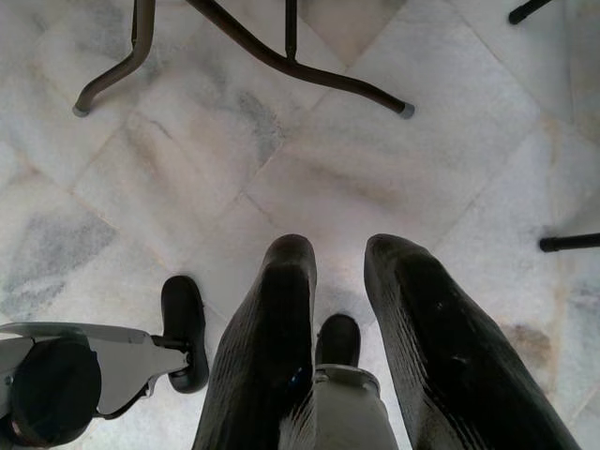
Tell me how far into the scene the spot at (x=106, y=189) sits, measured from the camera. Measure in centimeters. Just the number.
72

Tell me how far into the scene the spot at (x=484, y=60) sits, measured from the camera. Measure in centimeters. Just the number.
69

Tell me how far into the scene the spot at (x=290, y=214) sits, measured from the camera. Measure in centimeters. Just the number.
68

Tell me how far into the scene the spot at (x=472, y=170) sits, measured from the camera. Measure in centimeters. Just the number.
67

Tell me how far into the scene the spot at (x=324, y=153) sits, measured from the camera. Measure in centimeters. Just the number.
69

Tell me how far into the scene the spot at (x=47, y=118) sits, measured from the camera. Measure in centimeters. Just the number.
75

